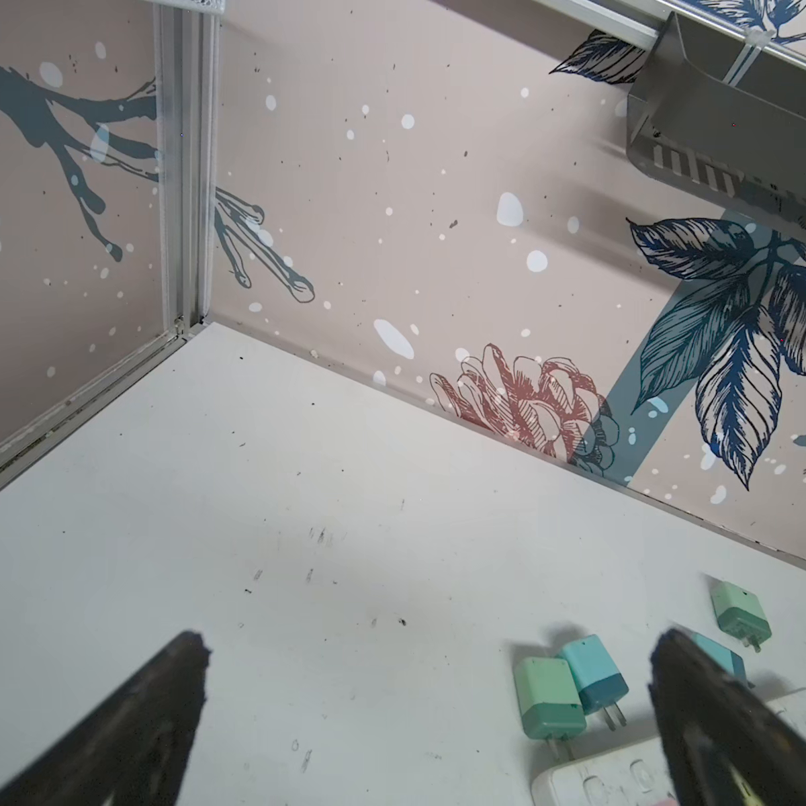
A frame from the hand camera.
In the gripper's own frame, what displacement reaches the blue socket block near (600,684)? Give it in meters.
Right 0.14 m; down 0.26 m; forward 0.16 m.
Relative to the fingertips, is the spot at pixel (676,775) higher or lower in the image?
Lower.
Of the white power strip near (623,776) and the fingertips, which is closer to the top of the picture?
The fingertips.
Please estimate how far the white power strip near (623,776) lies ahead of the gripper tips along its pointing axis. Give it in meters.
0.10 m.
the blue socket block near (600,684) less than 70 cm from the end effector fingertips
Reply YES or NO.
YES.
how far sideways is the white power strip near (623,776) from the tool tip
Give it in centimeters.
Right 14 cm.
